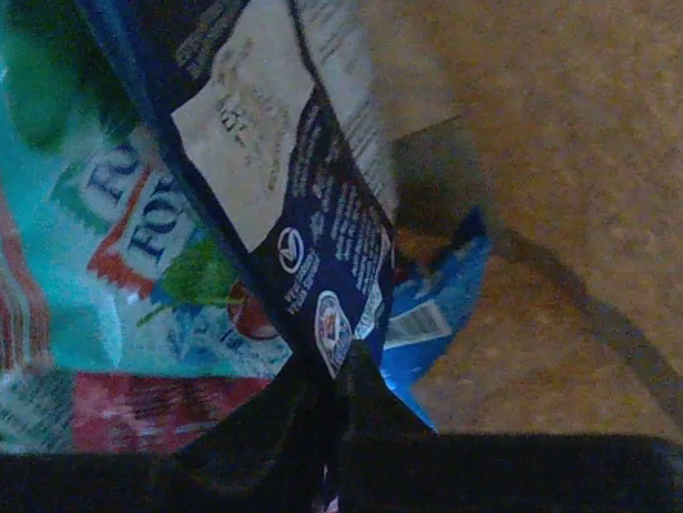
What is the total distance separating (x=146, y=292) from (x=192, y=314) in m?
0.012

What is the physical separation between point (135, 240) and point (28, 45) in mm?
46

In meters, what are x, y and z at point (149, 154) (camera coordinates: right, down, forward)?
(-0.043, -0.023, 0.137)

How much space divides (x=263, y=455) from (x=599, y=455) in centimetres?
5.1

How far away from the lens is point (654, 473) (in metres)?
0.032

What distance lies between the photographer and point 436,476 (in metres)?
0.032

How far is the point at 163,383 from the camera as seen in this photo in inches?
6.28

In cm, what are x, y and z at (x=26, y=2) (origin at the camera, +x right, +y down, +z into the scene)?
(-6.4, -5.1, 12.4)

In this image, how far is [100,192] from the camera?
138 mm

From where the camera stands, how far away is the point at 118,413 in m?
0.160

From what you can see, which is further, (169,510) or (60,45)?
(60,45)

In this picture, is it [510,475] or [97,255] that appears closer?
[510,475]

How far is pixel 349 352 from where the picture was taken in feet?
0.431

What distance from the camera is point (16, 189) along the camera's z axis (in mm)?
135

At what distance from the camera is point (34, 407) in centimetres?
15.8

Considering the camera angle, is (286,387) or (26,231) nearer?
(286,387)

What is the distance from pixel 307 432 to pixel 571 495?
0.058m
